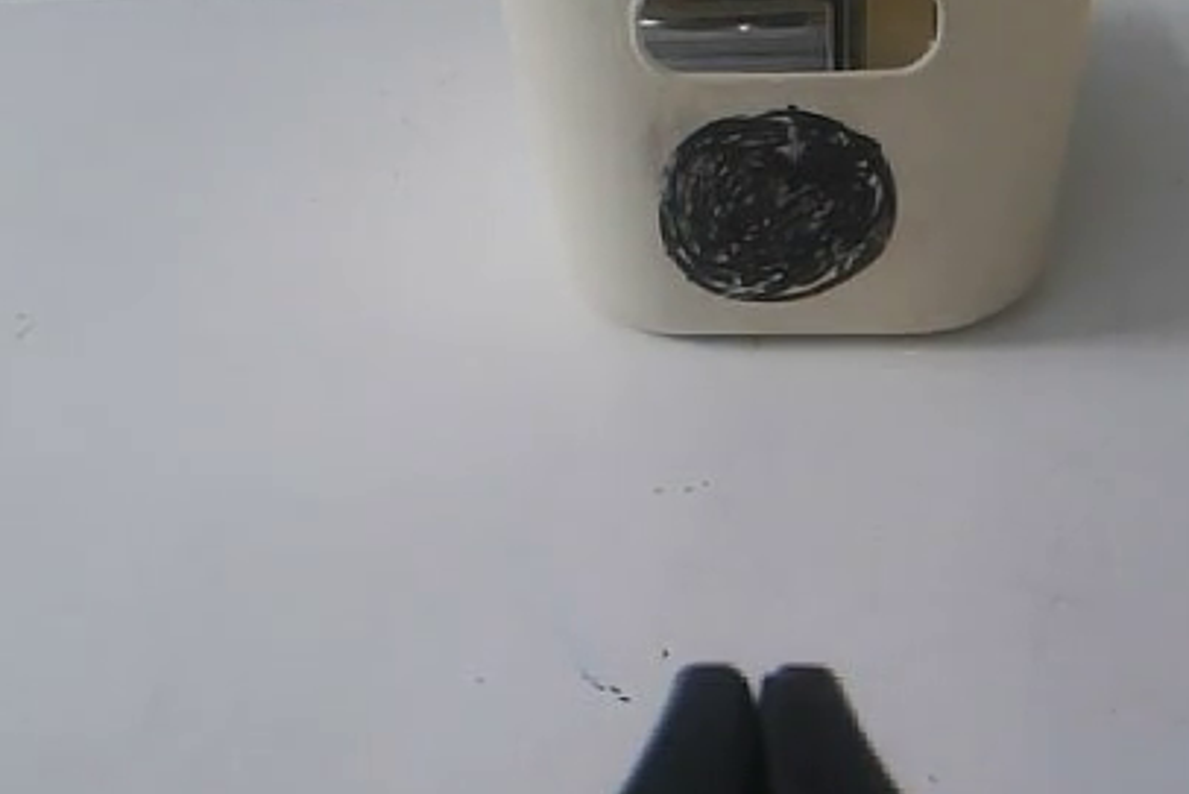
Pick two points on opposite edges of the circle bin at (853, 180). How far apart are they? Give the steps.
Physical size ≈ 15.7 cm
Edges: (511, 42), (1085, 42)
Size in the image = 1085 − 511 = 574 px
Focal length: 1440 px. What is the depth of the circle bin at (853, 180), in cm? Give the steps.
Distance from the camera = focal length × physical size ÷ size in the image = 1440 × 15.7 ÷ 574 = 39.4 cm
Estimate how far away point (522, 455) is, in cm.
40.3
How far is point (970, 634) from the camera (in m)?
0.339
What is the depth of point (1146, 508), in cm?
37.4
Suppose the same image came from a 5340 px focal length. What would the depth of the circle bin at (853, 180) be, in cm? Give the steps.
Distance from the camera = focal length × physical size ÷ size in the image = 5340 × 15.7 ÷ 574 = 146.1 cm
